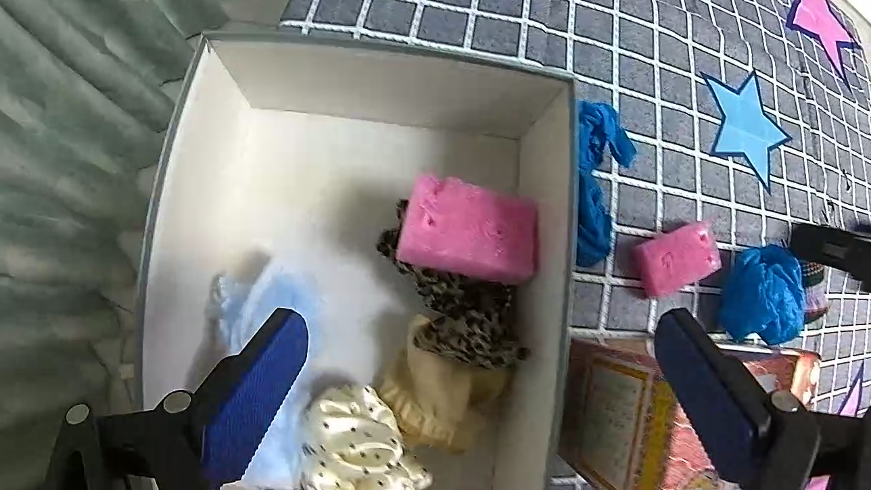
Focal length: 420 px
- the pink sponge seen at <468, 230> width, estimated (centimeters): 4.9
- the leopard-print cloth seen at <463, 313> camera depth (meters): 0.232
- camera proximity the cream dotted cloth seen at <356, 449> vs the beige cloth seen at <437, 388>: cream dotted cloth
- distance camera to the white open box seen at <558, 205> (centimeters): 20.6
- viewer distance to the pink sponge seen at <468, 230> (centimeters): 21.4
